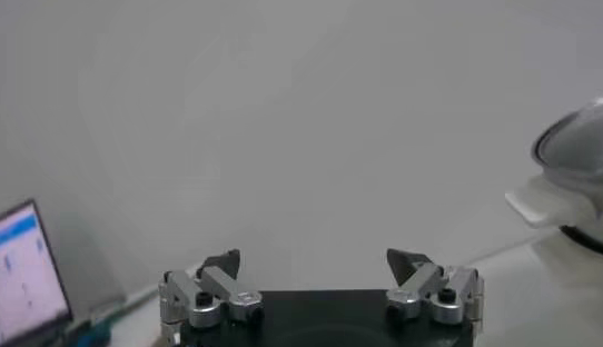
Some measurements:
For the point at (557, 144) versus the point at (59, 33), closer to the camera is the point at (557, 144).
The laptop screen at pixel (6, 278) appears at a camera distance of 0.678 m.
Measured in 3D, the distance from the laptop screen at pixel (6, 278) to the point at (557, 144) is 0.910 m.
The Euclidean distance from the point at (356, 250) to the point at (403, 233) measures 0.089 m.
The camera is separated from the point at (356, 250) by 0.670 m.
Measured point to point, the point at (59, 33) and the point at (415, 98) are 0.663 m apart.
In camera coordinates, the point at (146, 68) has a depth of 0.662 m.
